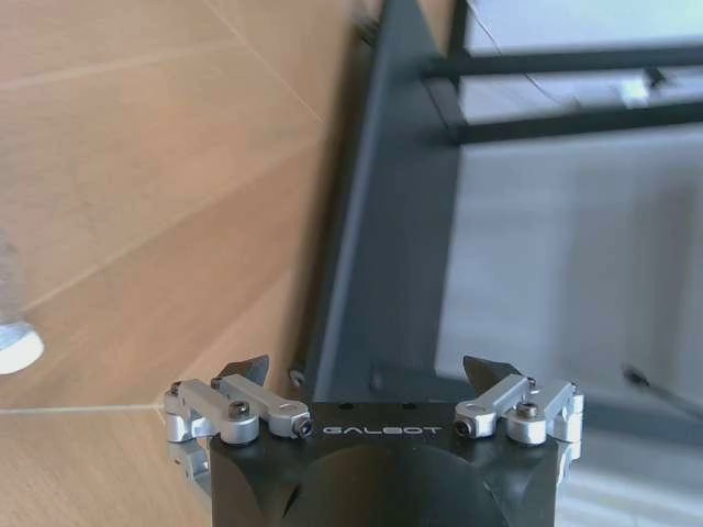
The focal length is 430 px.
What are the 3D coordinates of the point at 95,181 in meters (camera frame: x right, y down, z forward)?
(-0.219, -0.075, 0.373)

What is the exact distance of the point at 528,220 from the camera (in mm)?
879

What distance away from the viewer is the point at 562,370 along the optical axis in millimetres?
784

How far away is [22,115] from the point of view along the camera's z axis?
0.332 metres

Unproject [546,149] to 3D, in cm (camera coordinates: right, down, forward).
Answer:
(42.2, -24.8, 89.7)

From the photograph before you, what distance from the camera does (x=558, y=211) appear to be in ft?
2.840

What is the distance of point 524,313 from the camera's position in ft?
2.745

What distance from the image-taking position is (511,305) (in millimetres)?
847

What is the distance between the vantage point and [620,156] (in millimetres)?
834

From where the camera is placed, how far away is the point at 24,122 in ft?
1.091

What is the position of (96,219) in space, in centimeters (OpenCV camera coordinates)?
(-21.7, -4.3, 37.3)

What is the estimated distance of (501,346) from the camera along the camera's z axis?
837 millimetres
